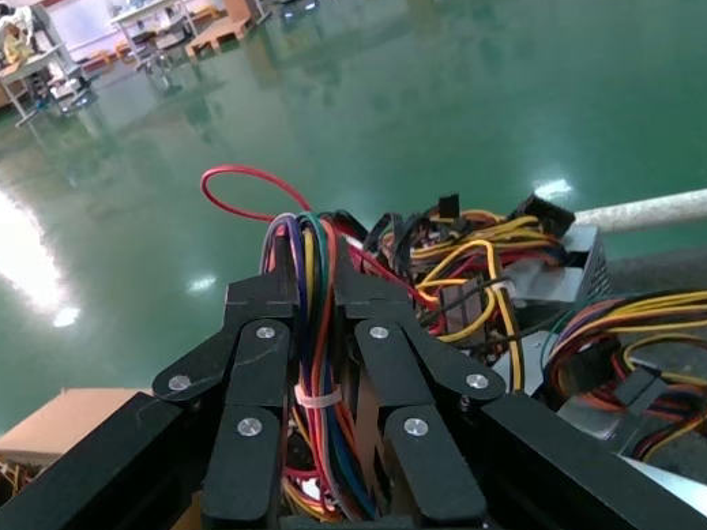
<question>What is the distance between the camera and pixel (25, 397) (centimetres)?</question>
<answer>The depth is 233.3cm.</answer>
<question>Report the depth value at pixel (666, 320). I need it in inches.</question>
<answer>Somewhere near 14.2in.</answer>
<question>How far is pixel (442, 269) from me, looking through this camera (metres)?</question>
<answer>Pixel (442, 269) sits about 0.421m away.</answer>
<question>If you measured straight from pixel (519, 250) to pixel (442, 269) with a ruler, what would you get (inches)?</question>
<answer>My estimate is 2.3in.</answer>
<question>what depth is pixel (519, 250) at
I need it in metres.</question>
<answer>Looks like 0.433m.</answer>
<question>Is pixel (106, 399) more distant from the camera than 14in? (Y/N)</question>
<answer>Y</answer>
